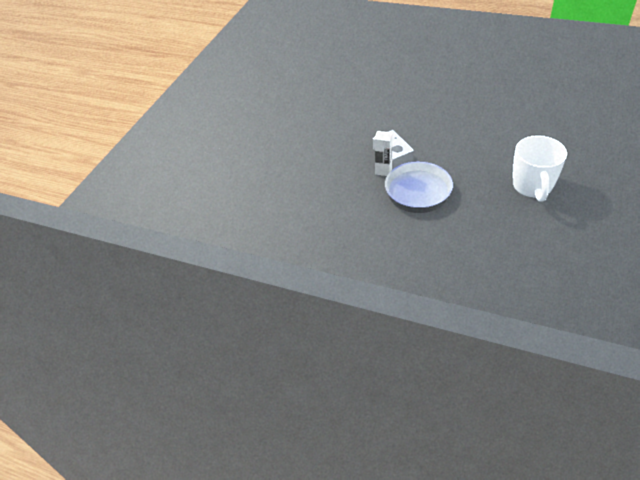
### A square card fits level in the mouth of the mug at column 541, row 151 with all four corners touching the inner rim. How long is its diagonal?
Around 7.2 centimetres.

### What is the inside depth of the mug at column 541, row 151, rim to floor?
Around 6.3 centimetres.

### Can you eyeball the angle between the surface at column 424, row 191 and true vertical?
Around 90°.

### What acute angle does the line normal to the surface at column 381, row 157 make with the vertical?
Around 90°.

